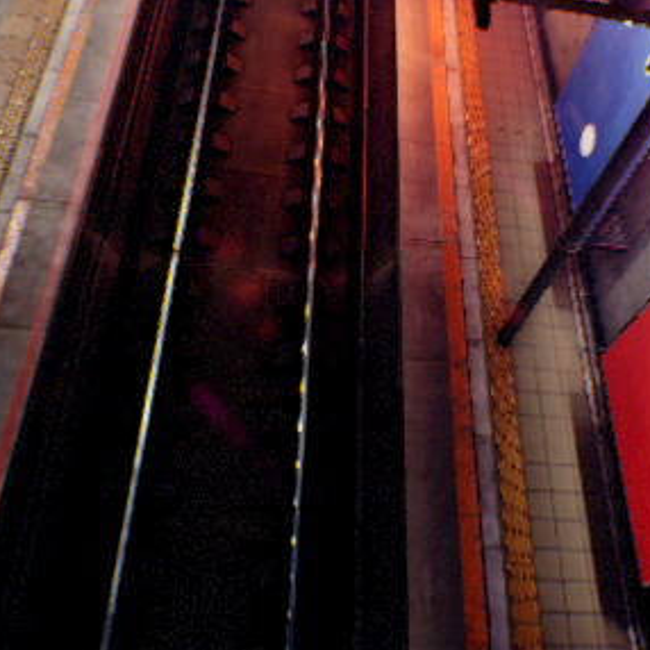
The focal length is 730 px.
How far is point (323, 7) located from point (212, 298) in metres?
7.22

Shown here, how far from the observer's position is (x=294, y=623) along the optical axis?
28.9 ft

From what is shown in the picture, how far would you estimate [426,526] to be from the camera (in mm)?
8626

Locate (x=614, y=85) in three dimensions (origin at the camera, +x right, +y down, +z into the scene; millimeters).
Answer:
(3583, -2952, 8495)

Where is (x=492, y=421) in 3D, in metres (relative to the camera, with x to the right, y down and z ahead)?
(2.21, 1.24, 9.35)

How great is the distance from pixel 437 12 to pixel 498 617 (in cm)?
1059

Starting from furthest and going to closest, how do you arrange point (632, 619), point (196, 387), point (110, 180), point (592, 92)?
point (110, 180), point (196, 387), point (592, 92), point (632, 619)

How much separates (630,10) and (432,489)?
231 inches

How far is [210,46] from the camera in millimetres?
13946

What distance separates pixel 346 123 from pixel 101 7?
4551mm

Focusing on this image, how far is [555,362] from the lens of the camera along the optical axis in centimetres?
989

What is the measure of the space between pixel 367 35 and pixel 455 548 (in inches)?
402

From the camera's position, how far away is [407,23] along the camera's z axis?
13115 millimetres

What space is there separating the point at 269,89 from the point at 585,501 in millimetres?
9130

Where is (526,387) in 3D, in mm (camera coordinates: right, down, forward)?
(2748, 830, 9648)

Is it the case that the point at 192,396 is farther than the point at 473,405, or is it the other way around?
the point at 192,396

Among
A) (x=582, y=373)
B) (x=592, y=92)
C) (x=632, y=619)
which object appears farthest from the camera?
(x=582, y=373)

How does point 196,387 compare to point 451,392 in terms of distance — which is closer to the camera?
point 451,392

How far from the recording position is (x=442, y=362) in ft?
31.9

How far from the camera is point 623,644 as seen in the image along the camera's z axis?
26.8 feet

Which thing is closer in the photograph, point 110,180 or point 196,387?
point 196,387

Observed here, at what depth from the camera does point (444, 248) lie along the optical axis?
10657 mm

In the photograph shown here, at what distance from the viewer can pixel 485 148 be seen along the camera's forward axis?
462 inches
